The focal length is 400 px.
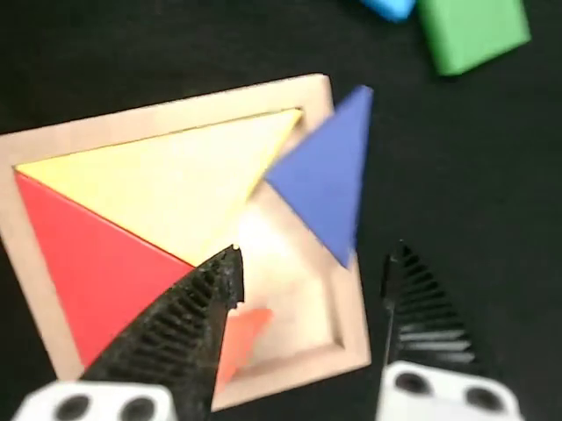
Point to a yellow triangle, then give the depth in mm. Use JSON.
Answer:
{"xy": [167, 183], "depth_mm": 155}

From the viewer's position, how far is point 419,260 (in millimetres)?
116

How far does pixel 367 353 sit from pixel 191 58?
0.151 meters

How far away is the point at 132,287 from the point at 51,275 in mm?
30

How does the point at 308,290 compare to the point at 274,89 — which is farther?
the point at 308,290

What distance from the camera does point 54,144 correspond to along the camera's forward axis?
142 mm

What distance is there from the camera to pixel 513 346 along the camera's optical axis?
208 millimetres

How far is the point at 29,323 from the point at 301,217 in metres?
0.117

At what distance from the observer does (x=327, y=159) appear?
0.160 m

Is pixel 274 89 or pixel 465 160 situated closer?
pixel 274 89

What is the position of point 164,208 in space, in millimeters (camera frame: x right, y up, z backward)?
(-44, -2, -157)

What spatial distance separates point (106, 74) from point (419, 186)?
13.4cm

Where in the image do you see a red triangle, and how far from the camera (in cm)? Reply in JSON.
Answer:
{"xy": [79, 271], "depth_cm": 15.6}

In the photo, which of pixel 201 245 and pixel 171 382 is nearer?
pixel 171 382

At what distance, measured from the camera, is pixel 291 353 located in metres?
0.189

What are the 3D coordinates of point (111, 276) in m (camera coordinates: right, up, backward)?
(-0.065, -0.029, -0.158)

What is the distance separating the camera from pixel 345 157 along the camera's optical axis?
162 millimetres

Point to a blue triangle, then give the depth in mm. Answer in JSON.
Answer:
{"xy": [330, 180], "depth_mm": 163}

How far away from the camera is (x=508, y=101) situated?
177mm

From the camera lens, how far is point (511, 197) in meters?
0.190
